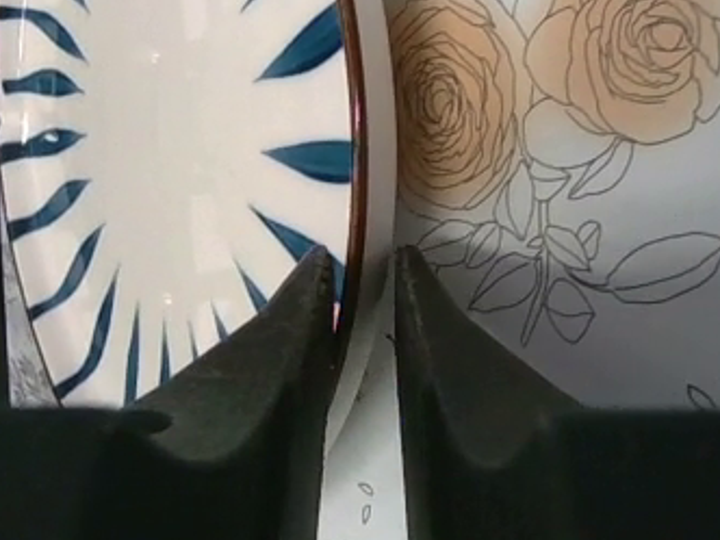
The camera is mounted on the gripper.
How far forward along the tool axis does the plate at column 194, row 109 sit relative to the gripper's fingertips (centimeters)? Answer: Approx. 6.3 centimeters
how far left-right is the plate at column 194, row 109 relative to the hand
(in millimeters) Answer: 43 millimeters to the left
